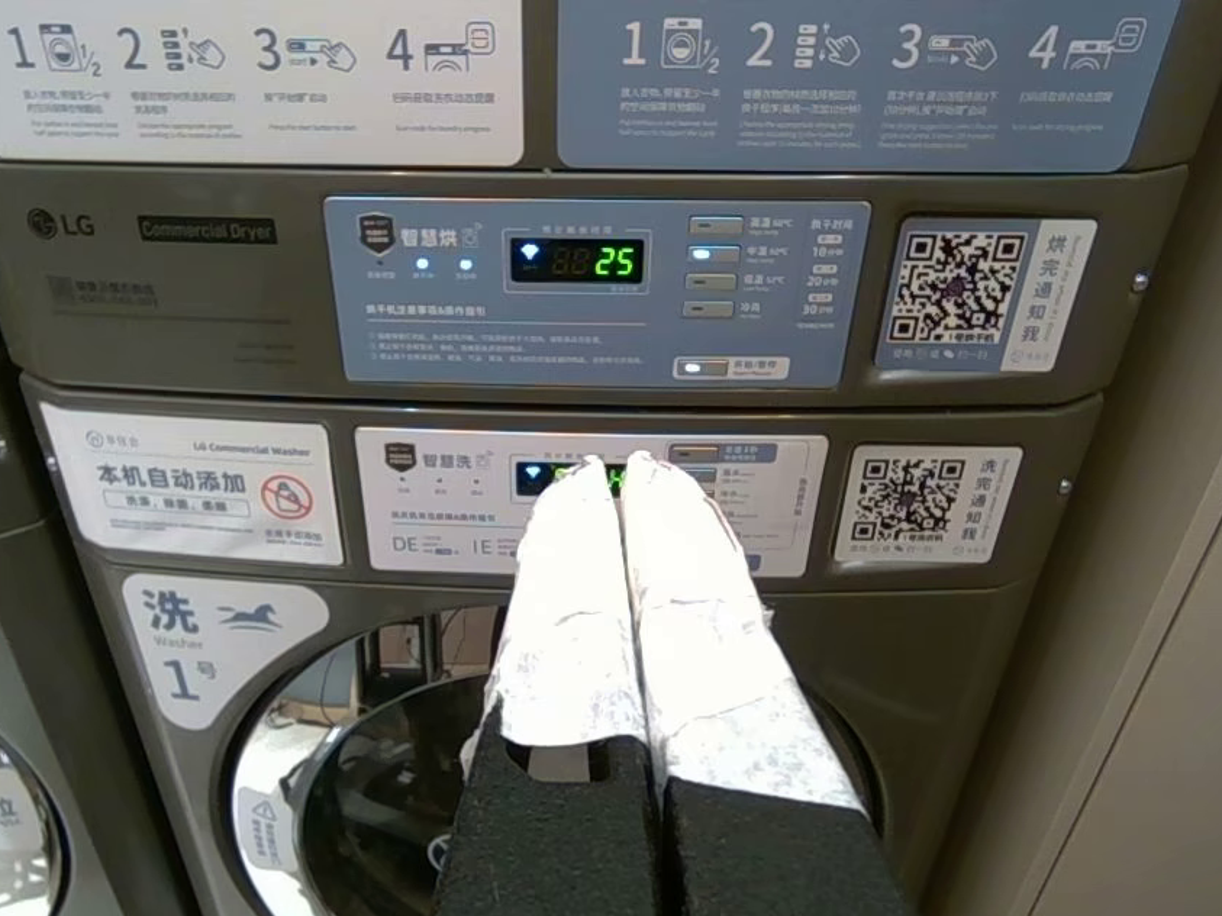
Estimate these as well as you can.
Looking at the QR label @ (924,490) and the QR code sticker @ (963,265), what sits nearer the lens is the QR code sticker.
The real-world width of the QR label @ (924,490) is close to 103 millimeters.
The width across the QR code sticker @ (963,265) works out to 64 millimeters.
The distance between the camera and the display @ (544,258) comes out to 504 millimeters.
